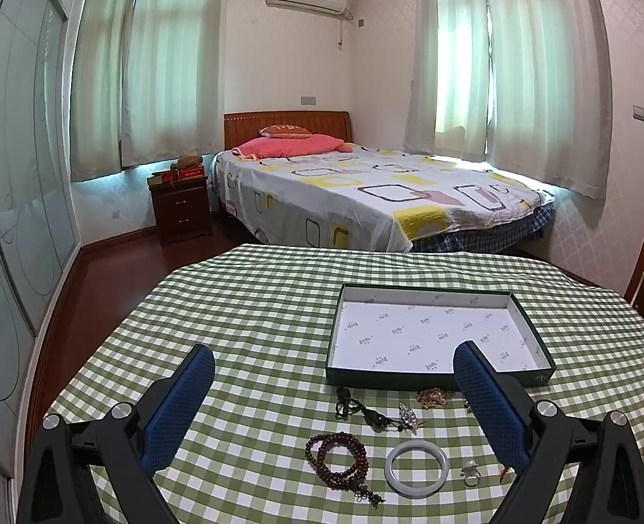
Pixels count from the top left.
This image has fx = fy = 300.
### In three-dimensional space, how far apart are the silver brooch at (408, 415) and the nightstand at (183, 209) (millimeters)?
2189 mm

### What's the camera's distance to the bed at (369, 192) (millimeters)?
1022 mm

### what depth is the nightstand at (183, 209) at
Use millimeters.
2071 mm

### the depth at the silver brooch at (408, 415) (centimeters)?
31.0 cm

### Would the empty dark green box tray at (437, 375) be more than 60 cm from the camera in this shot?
No

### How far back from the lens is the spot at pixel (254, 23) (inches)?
81.0 in

